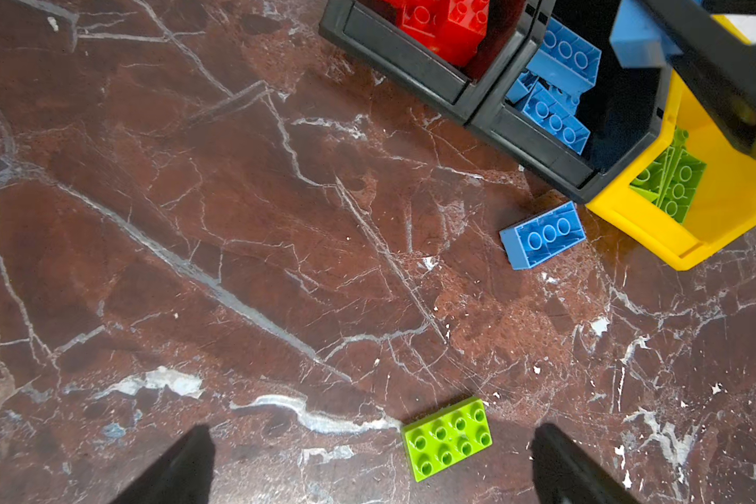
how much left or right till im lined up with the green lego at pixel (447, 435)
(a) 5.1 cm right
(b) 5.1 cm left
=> a
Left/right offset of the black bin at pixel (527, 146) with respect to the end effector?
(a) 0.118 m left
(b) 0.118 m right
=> b
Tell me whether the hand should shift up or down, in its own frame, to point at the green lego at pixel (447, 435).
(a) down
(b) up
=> a
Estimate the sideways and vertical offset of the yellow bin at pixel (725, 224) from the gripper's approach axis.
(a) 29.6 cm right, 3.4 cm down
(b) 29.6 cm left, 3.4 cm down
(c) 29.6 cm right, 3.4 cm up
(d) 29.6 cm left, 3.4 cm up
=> a
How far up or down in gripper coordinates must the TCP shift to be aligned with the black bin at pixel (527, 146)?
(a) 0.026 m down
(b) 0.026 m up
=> b
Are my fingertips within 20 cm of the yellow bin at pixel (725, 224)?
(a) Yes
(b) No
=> b
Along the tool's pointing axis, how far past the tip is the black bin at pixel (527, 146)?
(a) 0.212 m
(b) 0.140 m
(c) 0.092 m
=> a
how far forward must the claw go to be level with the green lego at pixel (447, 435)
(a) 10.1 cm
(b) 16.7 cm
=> a
